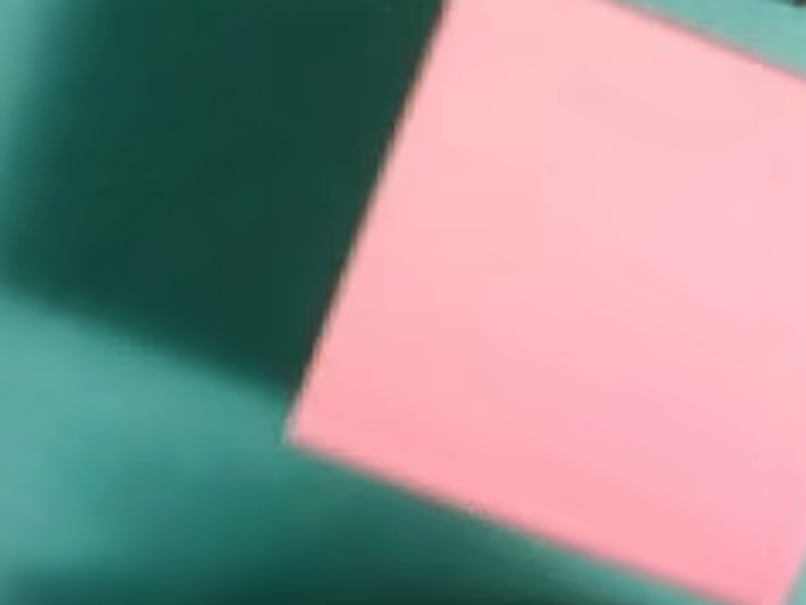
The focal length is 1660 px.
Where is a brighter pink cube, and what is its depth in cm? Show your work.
Location: (630, 280)
Endpoints: (527, 531), (723, 49)
Size in the image = √((723 − 527)² + (531 − 49)²) = 520 px
Physical size ≈ 2.9 cm
Distance from the camera = focal length × physical size ÷ size in the image = 1660 × 2.9 ÷ 520 = 9.3 cm
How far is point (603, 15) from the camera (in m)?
0.092
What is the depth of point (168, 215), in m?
0.120
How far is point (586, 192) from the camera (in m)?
0.093
